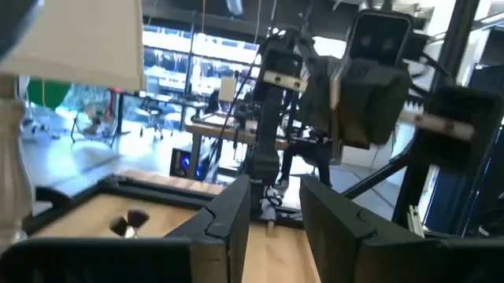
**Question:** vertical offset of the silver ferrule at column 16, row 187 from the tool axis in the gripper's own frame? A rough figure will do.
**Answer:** You'd move 9 centimetres down.

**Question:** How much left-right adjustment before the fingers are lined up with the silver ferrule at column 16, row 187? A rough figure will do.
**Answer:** That's 28 centimetres to the left.

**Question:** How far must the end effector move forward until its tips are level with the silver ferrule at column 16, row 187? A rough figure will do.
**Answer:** Around 15 centimetres forward.

